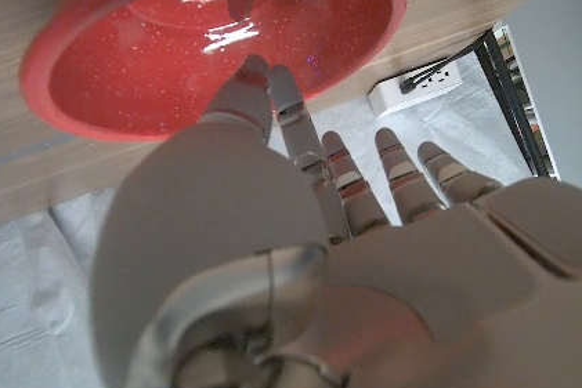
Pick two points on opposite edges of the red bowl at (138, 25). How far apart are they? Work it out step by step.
Real size ≈ 13.4 cm
Edges: (53, 20), (400, 20)
Apparent size = 400 - 53 = 347 px
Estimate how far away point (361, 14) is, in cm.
17.0
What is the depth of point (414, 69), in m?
0.516
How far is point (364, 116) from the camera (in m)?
0.587
